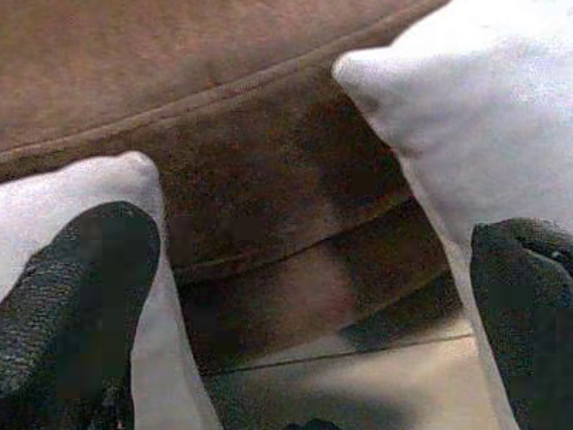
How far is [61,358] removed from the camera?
6.4 cm

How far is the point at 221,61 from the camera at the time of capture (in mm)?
312

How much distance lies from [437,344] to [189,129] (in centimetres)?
38.9

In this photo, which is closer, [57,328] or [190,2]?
[57,328]

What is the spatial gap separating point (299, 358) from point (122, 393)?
1.832 ft

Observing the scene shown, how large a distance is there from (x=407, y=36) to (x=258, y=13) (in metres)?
0.084

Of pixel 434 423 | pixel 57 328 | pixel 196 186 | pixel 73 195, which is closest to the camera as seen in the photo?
pixel 57 328

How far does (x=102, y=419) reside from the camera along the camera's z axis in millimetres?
77

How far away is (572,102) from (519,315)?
8.59 inches

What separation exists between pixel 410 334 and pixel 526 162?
381mm

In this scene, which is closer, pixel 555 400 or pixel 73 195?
pixel 555 400

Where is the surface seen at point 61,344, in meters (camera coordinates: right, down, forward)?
(-0.025, 0.014, 0.064)

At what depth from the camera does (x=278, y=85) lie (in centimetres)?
32.3

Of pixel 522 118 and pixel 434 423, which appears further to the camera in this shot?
pixel 434 423

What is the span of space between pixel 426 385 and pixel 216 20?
1.386 feet

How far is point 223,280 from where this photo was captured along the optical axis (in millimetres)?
466

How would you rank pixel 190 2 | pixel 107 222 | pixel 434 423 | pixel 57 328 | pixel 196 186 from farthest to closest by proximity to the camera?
pixel 434 423 → pixel 196 186 → pixel 190 2 → pixel 107 222 → pixel 57 328

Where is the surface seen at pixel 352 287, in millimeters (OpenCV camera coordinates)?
(58, 64, 518)

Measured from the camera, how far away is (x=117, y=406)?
3.28 inches

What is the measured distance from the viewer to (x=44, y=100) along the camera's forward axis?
1.038ft

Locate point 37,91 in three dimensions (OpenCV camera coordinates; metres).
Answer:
(-0.140, -0.069, 0.316)

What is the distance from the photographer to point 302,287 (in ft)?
1.639

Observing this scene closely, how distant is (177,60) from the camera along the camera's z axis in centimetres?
31.1
